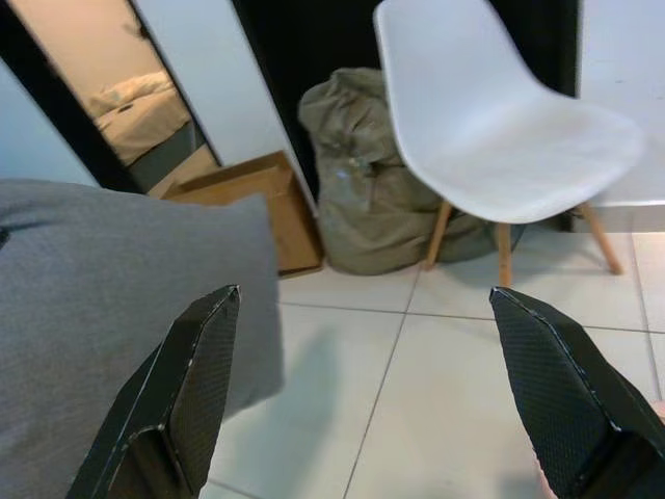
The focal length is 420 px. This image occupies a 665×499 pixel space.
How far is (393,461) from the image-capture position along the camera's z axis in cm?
90.6

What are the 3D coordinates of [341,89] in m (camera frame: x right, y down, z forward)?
(0.027, -0.413, 1.137)

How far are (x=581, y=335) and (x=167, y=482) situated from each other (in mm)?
81

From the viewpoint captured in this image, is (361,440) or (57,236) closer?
(57,236)

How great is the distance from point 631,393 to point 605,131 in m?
1.025

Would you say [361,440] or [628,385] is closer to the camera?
[628,385]

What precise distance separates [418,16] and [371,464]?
3.376 feet

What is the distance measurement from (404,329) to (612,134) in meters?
0.670

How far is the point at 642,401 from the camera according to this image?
7.1 cm

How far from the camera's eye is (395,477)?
88.2 cm

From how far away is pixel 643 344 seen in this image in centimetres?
93.3

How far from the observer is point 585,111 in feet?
3.157

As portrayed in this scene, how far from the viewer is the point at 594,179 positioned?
0.834 metres

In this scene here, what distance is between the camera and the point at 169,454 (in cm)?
6.9

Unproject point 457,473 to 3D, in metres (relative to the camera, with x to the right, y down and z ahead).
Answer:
(0.258, 0.471, 0.854)

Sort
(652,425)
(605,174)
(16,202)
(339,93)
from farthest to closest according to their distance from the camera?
(339,93), (605,174), (16,202), (652,425)

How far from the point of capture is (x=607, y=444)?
6.7cm

